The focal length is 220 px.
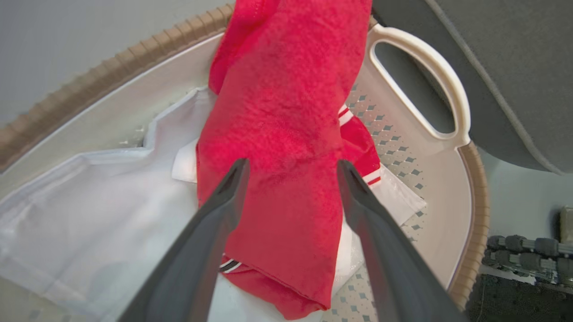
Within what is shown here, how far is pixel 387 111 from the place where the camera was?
0.649 feet

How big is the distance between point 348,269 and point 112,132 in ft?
0.699

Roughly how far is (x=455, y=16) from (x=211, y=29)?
285 mm

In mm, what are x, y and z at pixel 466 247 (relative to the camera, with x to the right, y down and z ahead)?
(128, 67, 152)

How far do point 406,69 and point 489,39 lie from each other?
12.7 cm

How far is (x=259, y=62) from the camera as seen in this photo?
13.4 cm

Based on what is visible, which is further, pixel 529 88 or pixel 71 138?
pixel 529 88

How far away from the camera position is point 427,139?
18.6 cm

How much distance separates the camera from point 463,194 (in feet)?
0.554

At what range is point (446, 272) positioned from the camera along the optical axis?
15.0 cm

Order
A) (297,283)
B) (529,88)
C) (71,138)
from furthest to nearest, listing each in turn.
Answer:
(529,88) > (297,283) > (71,138)

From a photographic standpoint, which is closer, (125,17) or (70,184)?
(70,184)

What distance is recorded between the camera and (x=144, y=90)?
0.411 feet

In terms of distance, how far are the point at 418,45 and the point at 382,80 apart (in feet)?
0.125

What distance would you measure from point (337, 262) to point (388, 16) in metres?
0.345

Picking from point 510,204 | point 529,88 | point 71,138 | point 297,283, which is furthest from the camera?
point 510,204

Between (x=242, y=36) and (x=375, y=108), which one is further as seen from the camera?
(x=375, y=108)

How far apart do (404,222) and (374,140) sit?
8.5 cm

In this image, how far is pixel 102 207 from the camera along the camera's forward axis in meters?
0.141

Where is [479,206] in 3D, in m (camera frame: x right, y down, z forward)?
(0.144, 0.039, 0.159)

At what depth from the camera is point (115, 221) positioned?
0.145 metres

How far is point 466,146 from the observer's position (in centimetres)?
16.6

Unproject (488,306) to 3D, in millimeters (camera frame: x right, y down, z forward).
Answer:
(271, 205, 277)
